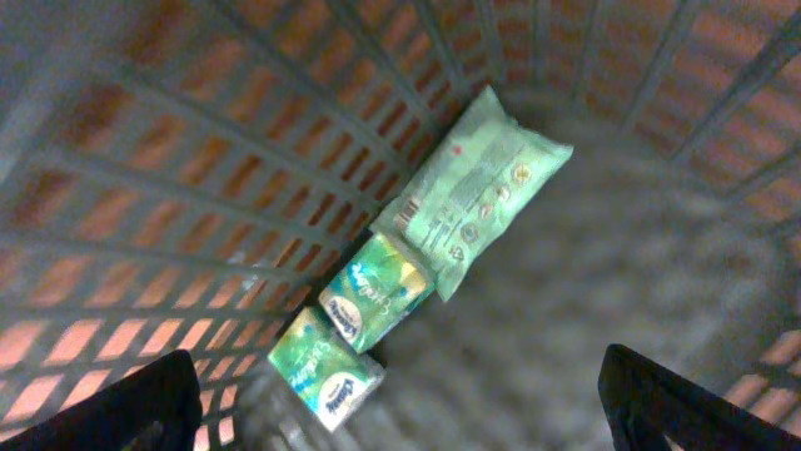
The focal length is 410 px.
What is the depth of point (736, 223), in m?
0.238
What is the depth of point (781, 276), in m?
0.228
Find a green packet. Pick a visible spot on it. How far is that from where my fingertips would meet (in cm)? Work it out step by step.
Where the fingertips would meet: at (398, 370), depth ≈ 9.5 cm
Green packet: at (332, 376), depth ≈ 28.7 cm
Ahead = object depth - fingertip depth = 28.7 - 9.5 = 19.2 cm
Right of the fingertips ≈ -4.9 cm
Down from the fingertips ≈ 7.2 cm
Total distance = √(ahead² + right² + down²) = √(19.2² + (-4.9)² + 7.2²) = 21.1 cm
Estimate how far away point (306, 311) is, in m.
0.309
